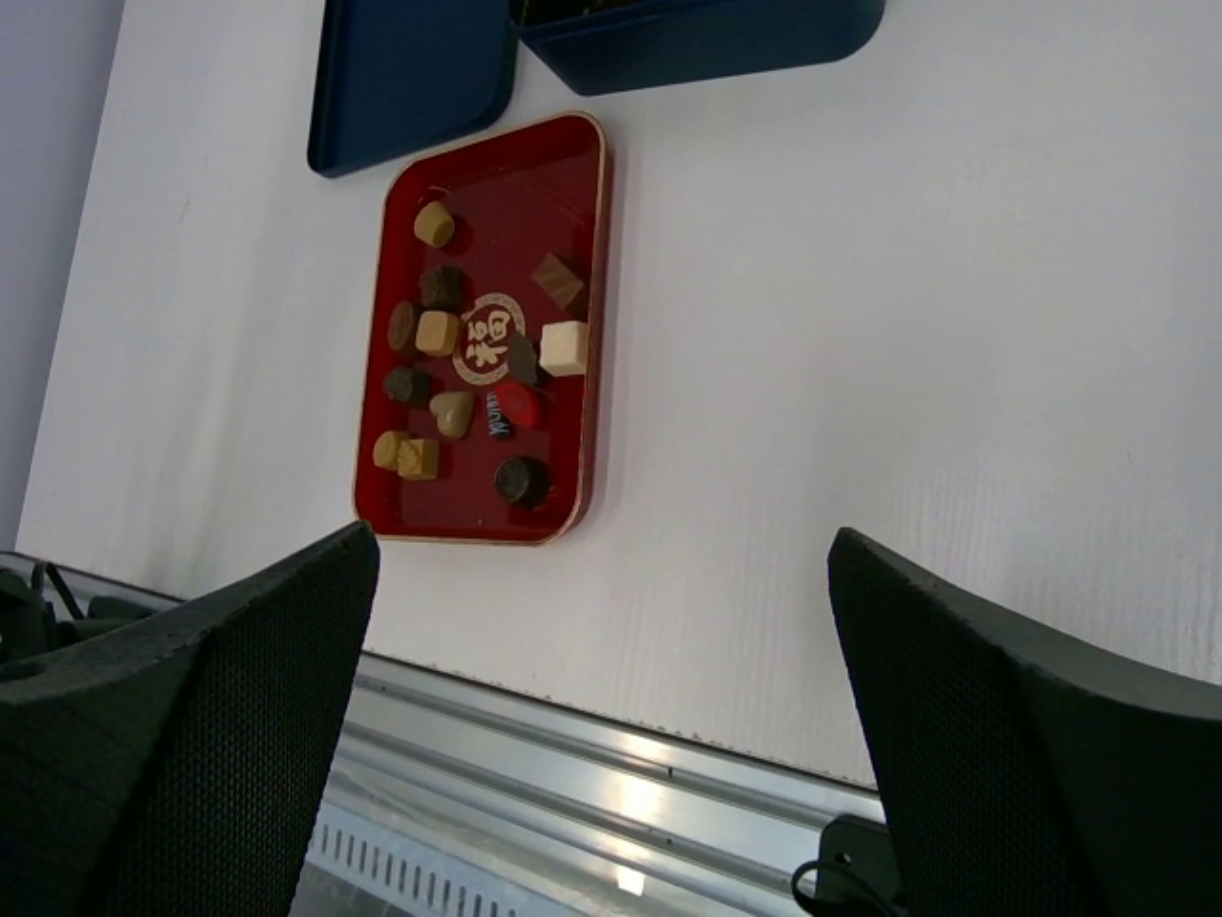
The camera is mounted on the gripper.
Q1. What distance is there between the tan square @ (x=440, y=329) and the chocolate @ (x=524, y=482)?
A. 6.0 centimeters
B. 16.6 centimeters
C. 8.4 centimeters
D. 11.8 centimeters
A1. D

Q2. How far should the jaws open to grab the chocolate @ (x=524, y=482)?
A. 2.9 centimeters
B. 5.1 centimeters
C. 9.2 centimeters
D. 16.4 centimeters
A2. A

Q3. Which of these two is further from the camera: the dark blue lid @ (x=413, y=71), the tan square @ (x=440, y=329)?
A. the tan square
B. the dark blue lid
A3. B

Q4. How big is the red tray @ (x=524, y=191) along its longest side?
A. 16.1 centimeters
B. 23.8 centimeters
A4. B

